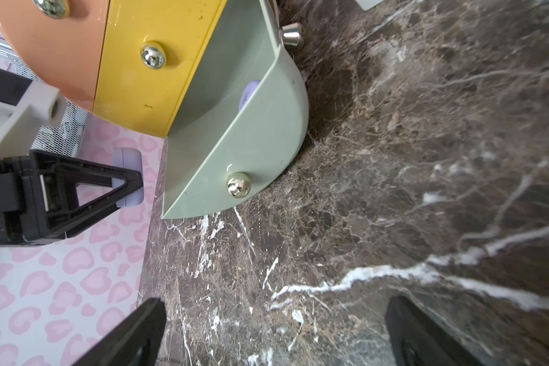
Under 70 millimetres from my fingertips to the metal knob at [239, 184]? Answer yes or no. No
